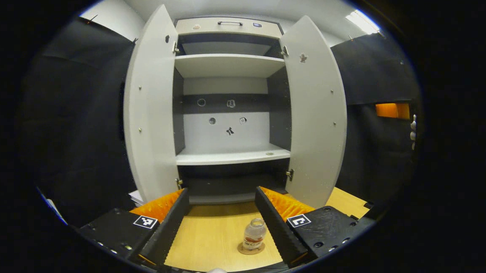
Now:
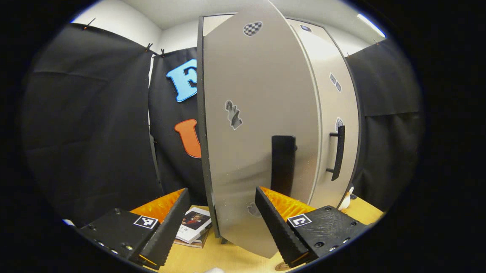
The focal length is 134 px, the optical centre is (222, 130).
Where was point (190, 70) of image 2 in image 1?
hidden
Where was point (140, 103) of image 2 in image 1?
[122, 88]
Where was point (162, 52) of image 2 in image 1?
hidden
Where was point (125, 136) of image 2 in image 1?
[106, 115]
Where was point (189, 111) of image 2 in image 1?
hidden
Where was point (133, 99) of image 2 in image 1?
[116, 84]
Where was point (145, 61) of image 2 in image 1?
[129, 53]
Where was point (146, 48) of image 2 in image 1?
[132, 42]
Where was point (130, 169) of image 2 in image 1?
[108, 145]
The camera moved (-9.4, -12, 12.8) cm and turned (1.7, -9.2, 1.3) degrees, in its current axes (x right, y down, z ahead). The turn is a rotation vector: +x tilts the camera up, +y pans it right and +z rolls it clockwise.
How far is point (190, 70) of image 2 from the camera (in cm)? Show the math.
Same point in image 1: hidden, so can't triangulate
Depth by eye ≈ 88.1 cm
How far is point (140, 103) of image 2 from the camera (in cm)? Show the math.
Same point in image 1: (122, 88)
Lens distortion: too large to triangulate
Depth by eye ≈ 78.7 cm
